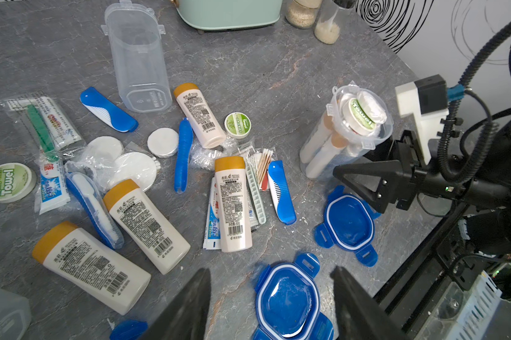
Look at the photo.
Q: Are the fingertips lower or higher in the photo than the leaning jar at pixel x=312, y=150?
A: lower
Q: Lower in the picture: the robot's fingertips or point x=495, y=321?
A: point x=495, y=321
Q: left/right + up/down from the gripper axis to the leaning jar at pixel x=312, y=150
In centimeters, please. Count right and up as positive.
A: [6.4, -4.4]
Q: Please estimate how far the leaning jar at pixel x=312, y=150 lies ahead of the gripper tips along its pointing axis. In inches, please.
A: 8.8
